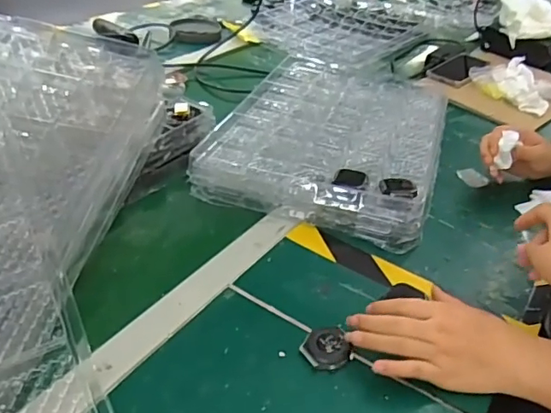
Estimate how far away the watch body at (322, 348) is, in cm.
50.8
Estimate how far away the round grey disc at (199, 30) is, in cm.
119.6
